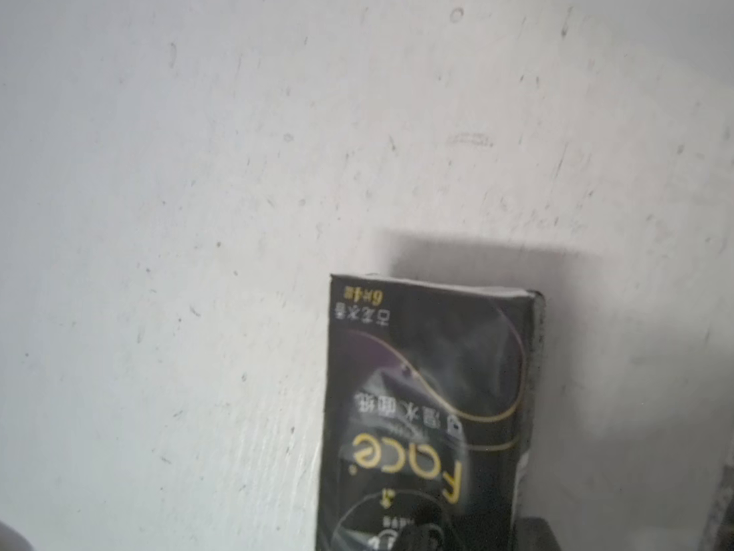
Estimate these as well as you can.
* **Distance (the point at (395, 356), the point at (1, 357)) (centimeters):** 20.0
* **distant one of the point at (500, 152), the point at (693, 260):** point at (500, 152)
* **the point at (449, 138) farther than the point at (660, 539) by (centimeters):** 2.6
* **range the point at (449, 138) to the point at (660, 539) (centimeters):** 9.6
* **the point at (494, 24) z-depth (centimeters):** 10.7
